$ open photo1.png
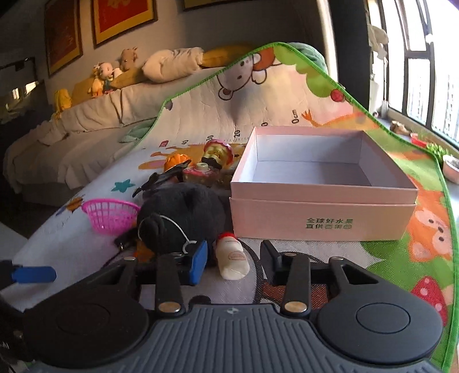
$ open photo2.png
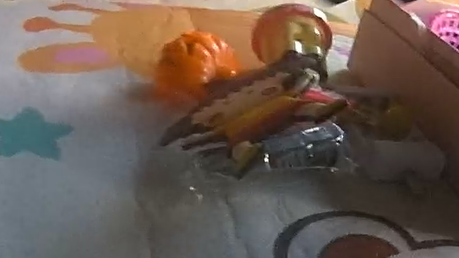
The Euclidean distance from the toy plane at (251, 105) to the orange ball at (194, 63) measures 66 millimetres.
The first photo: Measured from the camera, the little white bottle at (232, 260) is 175 millimetres away.
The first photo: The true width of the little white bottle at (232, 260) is 26 millimetres.
